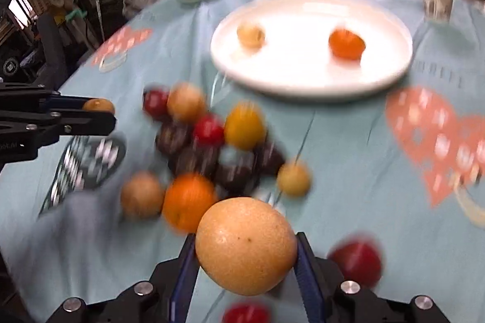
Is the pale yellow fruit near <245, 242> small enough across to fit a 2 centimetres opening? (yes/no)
no
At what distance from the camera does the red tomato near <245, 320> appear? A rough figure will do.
About 14 centimetres.
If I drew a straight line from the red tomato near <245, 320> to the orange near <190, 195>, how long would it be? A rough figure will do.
Roughly 10 centimetres.
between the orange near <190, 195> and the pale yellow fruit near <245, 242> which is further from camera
Looks like the orange.
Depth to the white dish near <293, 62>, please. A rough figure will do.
Approximately 28 centimetres.
